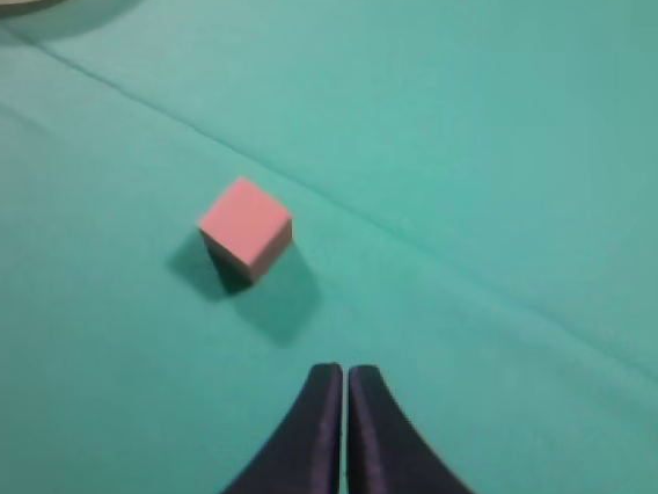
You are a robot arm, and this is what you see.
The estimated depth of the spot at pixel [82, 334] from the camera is 0.262 m.
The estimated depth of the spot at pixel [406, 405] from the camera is 0.254 m.
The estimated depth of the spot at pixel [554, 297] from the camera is 0.273 m.
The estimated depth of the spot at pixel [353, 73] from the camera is 0.320 m.
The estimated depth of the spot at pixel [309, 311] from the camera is 0.269 m.
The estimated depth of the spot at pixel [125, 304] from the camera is 0.267 m.
